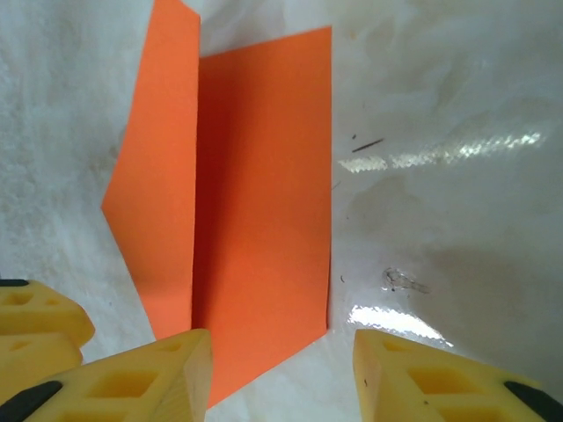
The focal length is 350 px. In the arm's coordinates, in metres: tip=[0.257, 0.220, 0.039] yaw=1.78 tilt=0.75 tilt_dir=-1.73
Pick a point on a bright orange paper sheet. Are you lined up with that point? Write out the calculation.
Bright orange paper sheet: at (259, 246)
Going straight down, the gripper lands at: (345, 304)
Gap right in the image: about -0.038 m
Gap up in the image: about 0.013 m
Image right, in the arm's axes = (cos(yaw), sin(yaw)) = (cos(1.78), sin(1.78)) = (-0.208, 0.978)
Image up, in the arm's axes = (-sin(yaw), cos(yaw)) = (-0.978, -0.208)
Move = gap right * image right + gap up * image up = -0.038 * (-0.208, 0.978) + 0.013 * (-0.978, -0.208) = (-0.005, -0.040) m
New position = tip + move = (0.257, 0.220) + (-0.005, -0.040) = (0.252, 0.180) m
Distance to move = sqrt((-0.005)^2 + (-0.040)^2) = 0.040 m
Lined up (within 0.02 m)? 0.040 >= 0.02, so no
